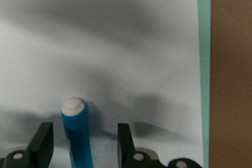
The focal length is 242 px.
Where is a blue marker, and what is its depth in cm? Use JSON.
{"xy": [78, 142], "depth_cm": 15.7}
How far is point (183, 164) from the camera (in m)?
0.107
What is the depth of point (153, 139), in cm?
17.2
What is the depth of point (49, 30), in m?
0.150
